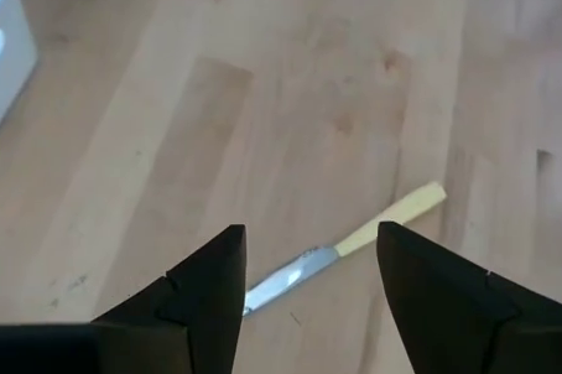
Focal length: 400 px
To bring the tool in line with the pale yellow handle seen at (430, 195), nudge it right.
In the pointing direction, the distance still to close between the jaws and the pale yellow handle seen at (430, 195) is 0.203 meters.
